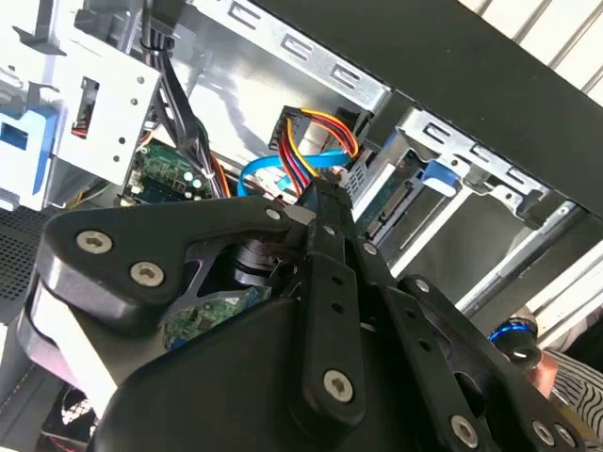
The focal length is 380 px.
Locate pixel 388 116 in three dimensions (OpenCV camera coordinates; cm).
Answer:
(3.7, -4.5, 15.7)

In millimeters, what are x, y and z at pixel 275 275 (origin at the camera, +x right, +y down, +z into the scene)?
(-7, 15, 110)

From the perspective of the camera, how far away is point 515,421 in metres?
0.081

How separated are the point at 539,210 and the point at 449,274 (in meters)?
0.088

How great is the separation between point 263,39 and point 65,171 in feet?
0.435

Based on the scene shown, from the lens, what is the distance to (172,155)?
1.080 feet

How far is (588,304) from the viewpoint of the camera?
43.7 cm

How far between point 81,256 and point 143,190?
0.917 ft

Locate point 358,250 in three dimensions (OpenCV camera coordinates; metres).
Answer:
(0.019, 0.009, 0.124)

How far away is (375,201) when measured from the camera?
207 mm

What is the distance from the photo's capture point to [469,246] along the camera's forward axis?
0.829 ft

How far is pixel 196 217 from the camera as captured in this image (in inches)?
3.72

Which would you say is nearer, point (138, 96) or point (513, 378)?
point (513, 378)

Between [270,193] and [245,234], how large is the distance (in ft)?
0.627

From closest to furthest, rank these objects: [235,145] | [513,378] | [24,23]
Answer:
[513,378]
[24,23]
[235,145]

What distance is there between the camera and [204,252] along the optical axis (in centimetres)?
9.4

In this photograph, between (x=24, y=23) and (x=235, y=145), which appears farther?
(x=235, y=145)

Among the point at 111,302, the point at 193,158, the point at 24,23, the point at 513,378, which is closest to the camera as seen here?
the point at 111,302

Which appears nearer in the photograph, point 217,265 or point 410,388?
point 410,388

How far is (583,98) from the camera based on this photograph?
0.481 feet

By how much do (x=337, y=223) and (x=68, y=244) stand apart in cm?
8.5

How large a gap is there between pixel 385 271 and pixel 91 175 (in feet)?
0.641

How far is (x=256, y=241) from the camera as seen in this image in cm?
10.7
